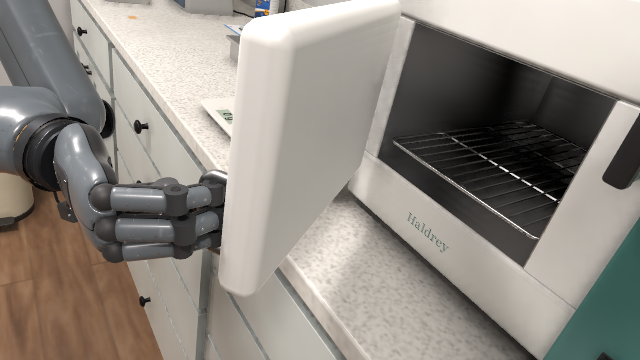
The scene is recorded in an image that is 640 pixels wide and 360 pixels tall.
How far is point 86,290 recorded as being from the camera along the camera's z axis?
1531 mm

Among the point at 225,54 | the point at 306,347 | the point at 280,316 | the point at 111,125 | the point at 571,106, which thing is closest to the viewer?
the point at 111,125

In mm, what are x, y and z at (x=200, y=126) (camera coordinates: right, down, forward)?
(-204, -91, 742)

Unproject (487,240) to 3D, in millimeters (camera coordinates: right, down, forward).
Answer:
(169, 61, 437)

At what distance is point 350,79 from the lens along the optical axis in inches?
14.14

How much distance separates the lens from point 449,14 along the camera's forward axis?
1.417ft

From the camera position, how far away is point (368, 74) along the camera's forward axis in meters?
0.41

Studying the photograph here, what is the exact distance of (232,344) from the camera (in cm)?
71.3

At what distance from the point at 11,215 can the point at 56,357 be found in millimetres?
724

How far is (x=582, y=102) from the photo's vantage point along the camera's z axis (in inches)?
25.90

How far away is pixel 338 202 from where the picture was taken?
61.7 cm

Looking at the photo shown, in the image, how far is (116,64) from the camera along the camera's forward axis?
1.15 meters

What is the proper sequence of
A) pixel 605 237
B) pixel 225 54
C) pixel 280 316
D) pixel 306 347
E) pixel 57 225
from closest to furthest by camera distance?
1. pixel 605 237
2. pixel 306 347
3. pixel 280 316
4. pixel 225 54
5. pixel 57 225

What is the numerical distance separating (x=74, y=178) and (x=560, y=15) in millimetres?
387

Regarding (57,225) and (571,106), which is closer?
(571,106)

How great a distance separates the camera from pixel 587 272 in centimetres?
35.8

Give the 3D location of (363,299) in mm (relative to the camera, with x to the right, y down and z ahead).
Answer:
(46, 127, 462)

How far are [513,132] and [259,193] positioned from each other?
570 millimetres

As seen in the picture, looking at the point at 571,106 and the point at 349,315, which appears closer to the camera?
the point at 349,315

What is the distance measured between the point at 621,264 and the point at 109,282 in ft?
5.35

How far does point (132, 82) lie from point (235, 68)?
244 millimetres

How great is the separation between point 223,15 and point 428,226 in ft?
4.21

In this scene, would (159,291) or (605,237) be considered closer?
(605,237)
